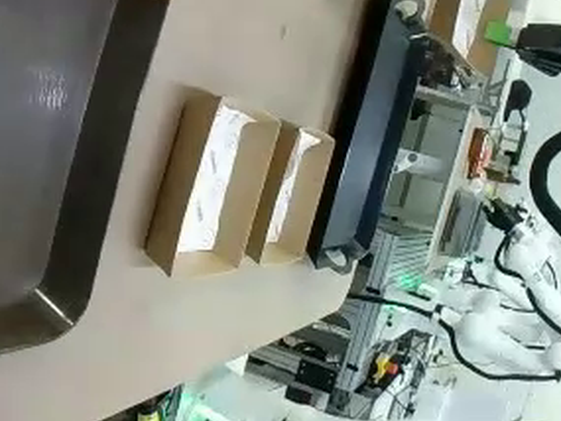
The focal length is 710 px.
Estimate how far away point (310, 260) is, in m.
0.942
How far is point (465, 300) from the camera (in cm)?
289.0
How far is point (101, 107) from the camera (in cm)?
41.8
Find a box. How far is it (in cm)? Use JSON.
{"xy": [174, 225], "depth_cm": 52.4}
